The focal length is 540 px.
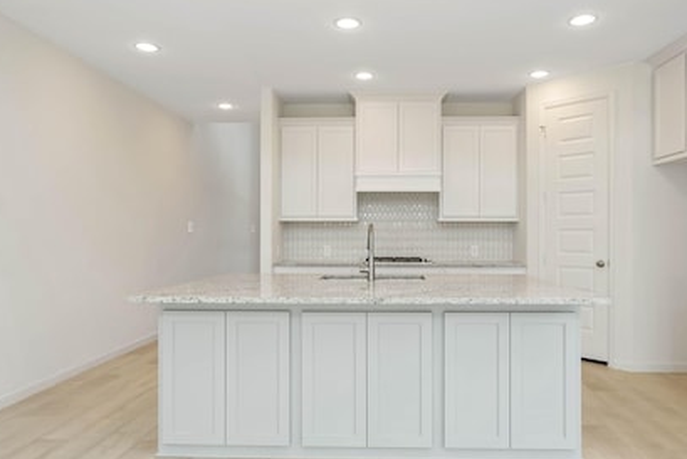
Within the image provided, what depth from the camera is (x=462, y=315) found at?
257 cm

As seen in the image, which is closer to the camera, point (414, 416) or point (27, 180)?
point (414, 416)

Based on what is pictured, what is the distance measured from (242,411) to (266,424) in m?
0.13

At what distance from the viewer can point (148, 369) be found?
4.47 metres

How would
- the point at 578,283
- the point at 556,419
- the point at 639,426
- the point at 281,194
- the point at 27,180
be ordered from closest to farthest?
the point at 556,419 < the point at 639,426 < the point at 27,180 < the point at 578,283 < the point at 281,194

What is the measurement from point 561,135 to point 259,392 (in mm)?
3481

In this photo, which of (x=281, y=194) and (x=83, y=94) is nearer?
(x=83, y=94)

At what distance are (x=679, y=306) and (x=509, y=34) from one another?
8.31 ft

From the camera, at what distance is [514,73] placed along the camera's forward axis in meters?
4.54

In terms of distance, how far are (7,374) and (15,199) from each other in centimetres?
113

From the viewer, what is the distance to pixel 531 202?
15.7ft

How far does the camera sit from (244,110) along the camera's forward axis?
6.02 metres

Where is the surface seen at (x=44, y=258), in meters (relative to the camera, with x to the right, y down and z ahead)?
(-2.11, 0.21, 3.96)

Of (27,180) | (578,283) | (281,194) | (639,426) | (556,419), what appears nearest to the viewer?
(556,419)

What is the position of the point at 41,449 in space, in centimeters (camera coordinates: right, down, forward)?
(-154, 113, 280)

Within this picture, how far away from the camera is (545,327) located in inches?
98.9

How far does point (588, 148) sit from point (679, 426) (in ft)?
7.81

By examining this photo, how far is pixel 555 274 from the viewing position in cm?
466

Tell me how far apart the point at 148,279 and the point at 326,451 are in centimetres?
354

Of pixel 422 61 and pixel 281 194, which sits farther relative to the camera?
pixel 281 194

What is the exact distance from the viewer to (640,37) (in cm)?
371

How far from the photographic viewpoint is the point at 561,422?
2.49 m

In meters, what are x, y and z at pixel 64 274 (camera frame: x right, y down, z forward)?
(-2.09, 0.35, 4.19)
